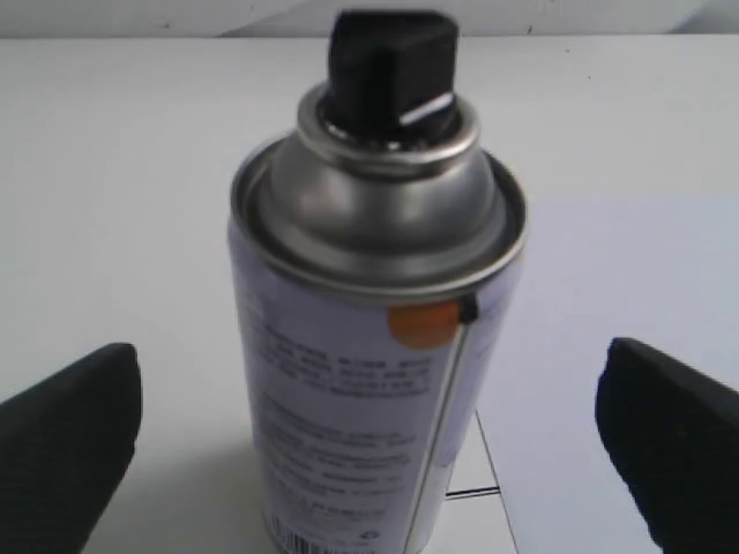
what depth is point 106,94 at I'd say 39.2 cm.
I want to know how far the can at 370,323 is from the camera. Maybe 9.3 cm.
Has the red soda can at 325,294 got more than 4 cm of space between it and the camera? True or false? This image doesn't seem to have a red soda can in it.
Estimate depth: point 310,264. That's 9.4 cm.
